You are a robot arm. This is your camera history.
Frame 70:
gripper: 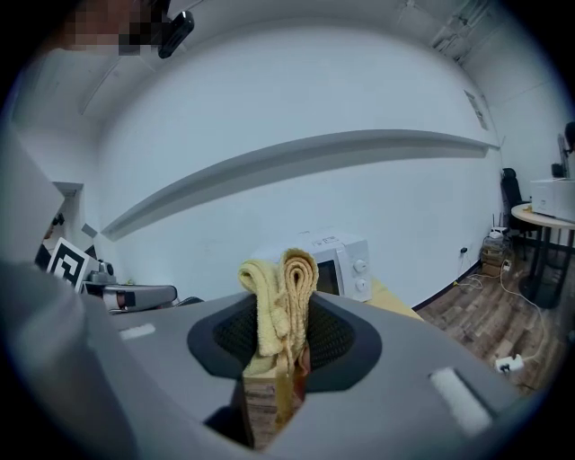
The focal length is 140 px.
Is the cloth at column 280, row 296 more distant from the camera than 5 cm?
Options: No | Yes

Yes

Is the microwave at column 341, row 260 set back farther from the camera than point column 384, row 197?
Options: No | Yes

No

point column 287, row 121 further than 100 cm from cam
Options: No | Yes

No

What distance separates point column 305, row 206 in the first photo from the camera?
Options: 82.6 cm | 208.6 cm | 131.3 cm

82.6 cm

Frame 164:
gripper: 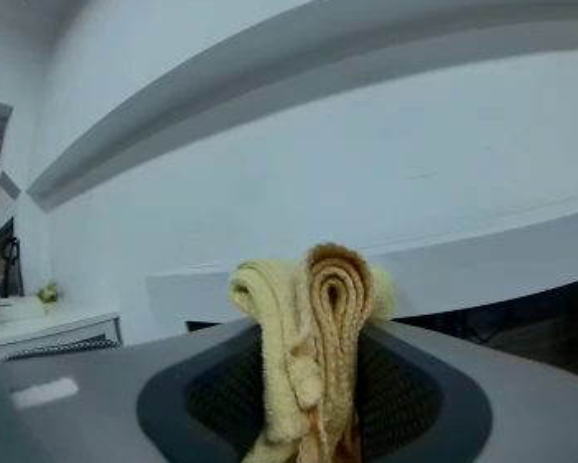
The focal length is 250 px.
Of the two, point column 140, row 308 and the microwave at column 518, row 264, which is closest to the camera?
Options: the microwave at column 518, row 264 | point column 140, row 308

the microwave at column 518, row 264

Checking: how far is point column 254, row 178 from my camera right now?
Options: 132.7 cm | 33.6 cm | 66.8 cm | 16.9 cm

66.8 cm

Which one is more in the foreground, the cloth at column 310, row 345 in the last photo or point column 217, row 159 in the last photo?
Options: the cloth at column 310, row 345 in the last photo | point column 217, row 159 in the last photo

the cloth at column 310, row 345 in the last photo

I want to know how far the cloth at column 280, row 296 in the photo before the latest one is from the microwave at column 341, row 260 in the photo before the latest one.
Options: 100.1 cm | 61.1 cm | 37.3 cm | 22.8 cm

37.3 cm

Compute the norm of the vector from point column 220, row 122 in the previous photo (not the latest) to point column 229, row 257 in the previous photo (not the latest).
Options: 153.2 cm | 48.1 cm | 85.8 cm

85.8 cm

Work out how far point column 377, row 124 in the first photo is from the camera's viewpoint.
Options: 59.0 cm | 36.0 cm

59.0 cm

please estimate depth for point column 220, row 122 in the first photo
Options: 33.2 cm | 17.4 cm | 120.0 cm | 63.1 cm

63.1 cm

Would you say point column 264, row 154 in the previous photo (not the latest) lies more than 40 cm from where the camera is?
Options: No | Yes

Yes

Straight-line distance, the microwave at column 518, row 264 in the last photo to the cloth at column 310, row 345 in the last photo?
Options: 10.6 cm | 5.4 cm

10.6 cm

